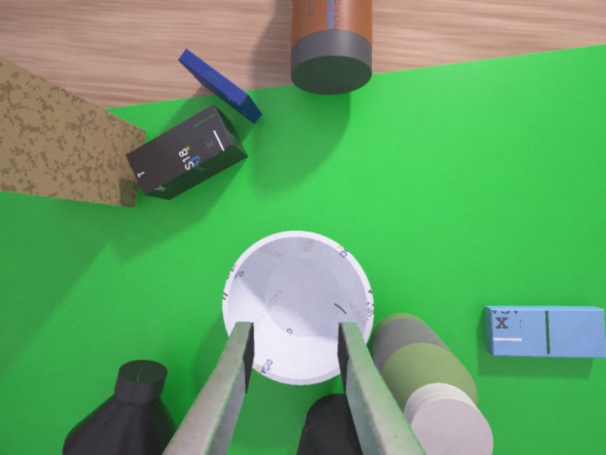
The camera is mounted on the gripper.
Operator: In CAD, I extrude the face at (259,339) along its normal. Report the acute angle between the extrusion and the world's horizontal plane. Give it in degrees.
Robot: 29°.
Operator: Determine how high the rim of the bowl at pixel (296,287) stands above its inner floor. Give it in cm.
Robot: 3.2cm.
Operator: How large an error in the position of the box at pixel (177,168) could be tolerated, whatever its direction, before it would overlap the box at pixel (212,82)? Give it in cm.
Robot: 0.9cm.
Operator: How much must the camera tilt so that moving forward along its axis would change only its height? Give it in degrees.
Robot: 8°.
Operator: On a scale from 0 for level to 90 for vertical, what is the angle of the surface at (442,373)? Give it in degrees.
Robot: 67°.
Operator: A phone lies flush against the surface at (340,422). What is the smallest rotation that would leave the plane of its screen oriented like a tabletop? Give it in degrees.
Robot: 90°.
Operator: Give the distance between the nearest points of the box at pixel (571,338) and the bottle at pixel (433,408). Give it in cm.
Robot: 3.3cm.
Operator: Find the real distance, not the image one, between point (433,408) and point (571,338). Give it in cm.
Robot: 14.5cm.
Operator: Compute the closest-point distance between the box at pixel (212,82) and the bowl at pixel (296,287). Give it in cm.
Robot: 8.6cm.
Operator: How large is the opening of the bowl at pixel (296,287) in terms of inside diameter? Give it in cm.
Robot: 8.9cm.
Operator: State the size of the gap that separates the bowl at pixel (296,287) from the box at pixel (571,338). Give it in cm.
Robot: 8.0cm.
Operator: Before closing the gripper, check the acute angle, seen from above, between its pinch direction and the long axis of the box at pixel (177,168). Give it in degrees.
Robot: 27°.
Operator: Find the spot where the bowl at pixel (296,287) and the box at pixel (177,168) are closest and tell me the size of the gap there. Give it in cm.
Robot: 6.4cm.
